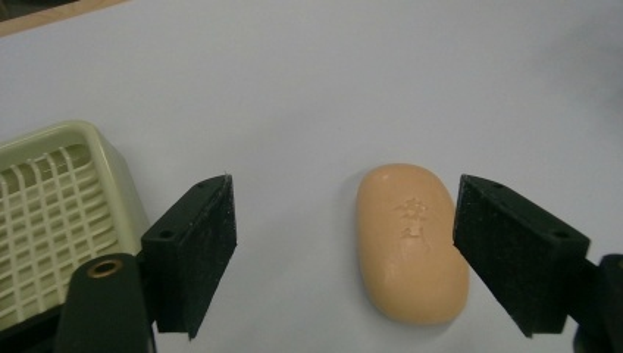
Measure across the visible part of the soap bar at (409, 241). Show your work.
True span: about 8.8 cm
Edges: (396, 163), (423, 324)
Span in pixels = sqrt((423 - 396)^2 + (324 - 163)^2) = 163 px
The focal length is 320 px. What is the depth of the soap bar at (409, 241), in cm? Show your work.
Depth = focal length * true span / span in pixels = 320 * 8.8 / 163 = 17.3 cm
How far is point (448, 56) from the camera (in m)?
0.283
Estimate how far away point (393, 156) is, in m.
0.223
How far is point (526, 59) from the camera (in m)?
0.282
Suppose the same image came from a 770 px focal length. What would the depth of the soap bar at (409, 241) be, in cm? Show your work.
Depth = focal length * true span / span in pixels = 770 * 8.8 / 163 = 41.6 cm
